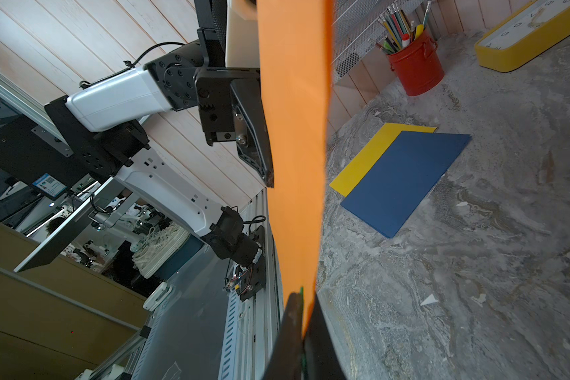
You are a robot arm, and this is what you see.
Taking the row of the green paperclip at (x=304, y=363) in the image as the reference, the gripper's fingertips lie above it.
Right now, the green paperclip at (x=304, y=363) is 3 centimeters from the gripper tips.
